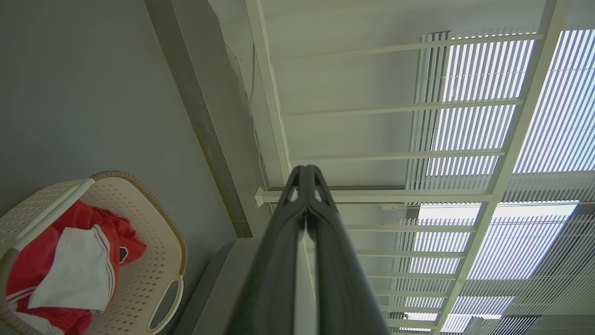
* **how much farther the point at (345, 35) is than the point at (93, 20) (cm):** 37
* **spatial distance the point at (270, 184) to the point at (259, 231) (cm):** 26
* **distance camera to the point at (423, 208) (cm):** 100
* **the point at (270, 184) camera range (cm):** 121
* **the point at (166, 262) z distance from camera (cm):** 47
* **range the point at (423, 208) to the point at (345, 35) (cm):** 80
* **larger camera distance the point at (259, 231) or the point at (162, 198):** point at (259, 231)
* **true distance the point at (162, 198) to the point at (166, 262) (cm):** 19
